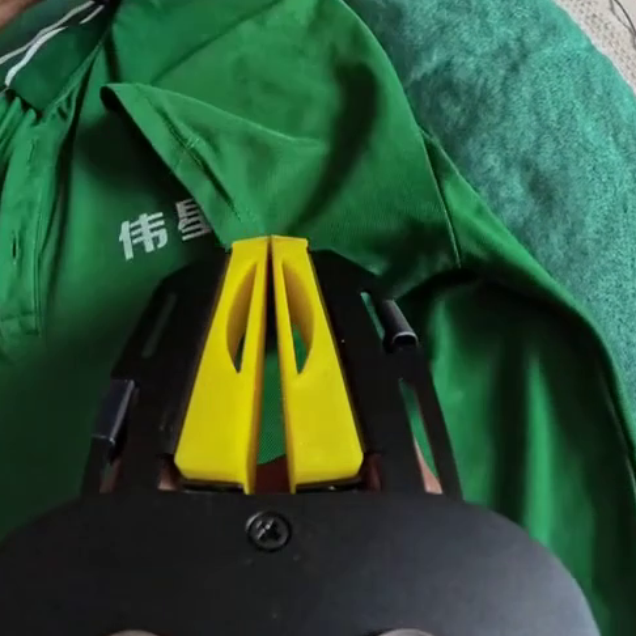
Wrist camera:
The camera is separated from the spot at (377, 246) by 192 mm.
Relative to the camera, the spot at (304, 207) sits at a depth of 196 mm.
The camera depth at the spot at (223, 160) is 188 mm.
As far as I can tell, the spot at (377, 22) is 220 mm from the camera.
Along the camera's viewing axis, the spot at (110, 43) is 202 mm out.
As far as I can tell, the spot at (425, 113) is 209 mm from the camera.
The distance between the lens and the spot at (289, 165) is 196 mm.
The spot at (377, 22) lies at a distance from the spot at (223, 160) of about 172 mm.
